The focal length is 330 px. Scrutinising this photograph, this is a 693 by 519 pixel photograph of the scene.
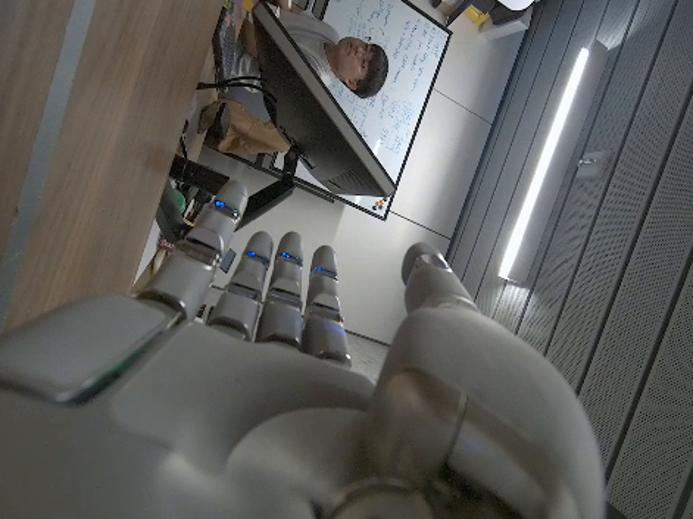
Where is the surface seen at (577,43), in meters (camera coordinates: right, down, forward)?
(1.364, -1.178, 1.949)

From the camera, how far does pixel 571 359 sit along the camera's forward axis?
1422mm

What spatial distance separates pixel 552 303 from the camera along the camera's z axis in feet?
5.21

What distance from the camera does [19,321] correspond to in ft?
0.78

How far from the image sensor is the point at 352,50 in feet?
4.72

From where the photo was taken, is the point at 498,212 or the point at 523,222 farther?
the point at 498,212

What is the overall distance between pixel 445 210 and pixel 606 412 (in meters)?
1.52

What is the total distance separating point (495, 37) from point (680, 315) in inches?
82.05

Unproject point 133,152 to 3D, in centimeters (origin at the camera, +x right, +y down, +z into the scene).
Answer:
(-21.3, -9.9, 32.8)

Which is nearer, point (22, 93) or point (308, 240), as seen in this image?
point (22, 93)

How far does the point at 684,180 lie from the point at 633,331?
56.9 centimetres

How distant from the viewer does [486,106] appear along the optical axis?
2.44m

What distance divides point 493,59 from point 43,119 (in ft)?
9.32

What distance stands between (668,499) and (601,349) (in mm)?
477

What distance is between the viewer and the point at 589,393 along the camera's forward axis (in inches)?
51.91

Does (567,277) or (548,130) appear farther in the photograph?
(548,130)

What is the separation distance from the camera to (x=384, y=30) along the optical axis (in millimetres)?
1989

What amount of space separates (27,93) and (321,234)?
2.04 m

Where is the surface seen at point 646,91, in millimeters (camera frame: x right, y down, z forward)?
(1354, -698, 1485)

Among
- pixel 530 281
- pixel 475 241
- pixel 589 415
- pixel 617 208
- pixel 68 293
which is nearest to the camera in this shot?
pixel 68 293

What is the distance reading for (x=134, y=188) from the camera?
1.182 feet

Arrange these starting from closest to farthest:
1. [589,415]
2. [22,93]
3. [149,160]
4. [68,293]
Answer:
1. [22,93]
2. [68,293]
3. [149,160]
4. [589,415]

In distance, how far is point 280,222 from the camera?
2.15 meters
